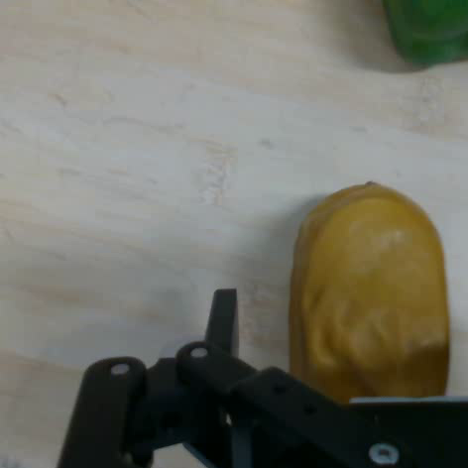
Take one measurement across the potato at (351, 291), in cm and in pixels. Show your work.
Real size ~ 5.1 cm
Opposite edges: (291, 293), (446, 289)
Apparent size = sqrt((446 - 291)**2 + (293 - 289)**2) = 155 px
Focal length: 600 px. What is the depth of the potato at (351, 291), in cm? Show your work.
Depth = focal length * real size / apparent size = 600 * 5.1 / 155 = 19.7 cm
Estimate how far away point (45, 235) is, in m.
0.231
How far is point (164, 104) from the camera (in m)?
0.239
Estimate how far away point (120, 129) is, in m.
0.237
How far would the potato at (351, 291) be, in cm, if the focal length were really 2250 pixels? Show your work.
Depth = focal length * real size / apparent size = 2250 * 5.1 / 155 = 74.0 cm
